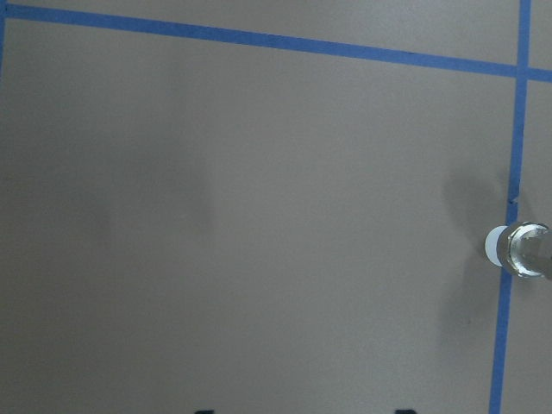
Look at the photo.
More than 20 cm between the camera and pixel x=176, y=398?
yes

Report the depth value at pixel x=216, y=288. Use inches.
11.9 in

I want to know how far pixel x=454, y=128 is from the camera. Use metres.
0.318 m

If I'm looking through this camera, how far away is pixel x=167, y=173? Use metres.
0.297 m

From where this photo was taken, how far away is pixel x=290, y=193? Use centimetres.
30.6 cm

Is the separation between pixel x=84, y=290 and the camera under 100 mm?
no

